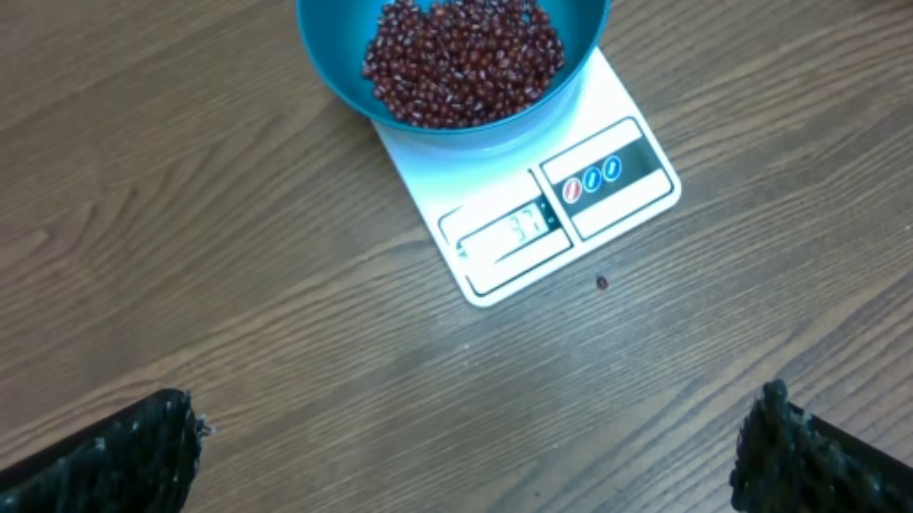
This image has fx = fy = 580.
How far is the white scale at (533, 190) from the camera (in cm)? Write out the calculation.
Actual size ≈ 15.1 cm
Opposite edges: (425, 219), (636, 108)
Size in pixels = √((636 − 425)² + (219 − 108)²) = 238 px
Distance = focal length × actual size / size in pixels = 580 × 15.1 / 238 = 36.8 cm
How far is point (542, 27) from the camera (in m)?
0.357
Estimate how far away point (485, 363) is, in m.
0.362
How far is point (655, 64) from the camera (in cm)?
39.4
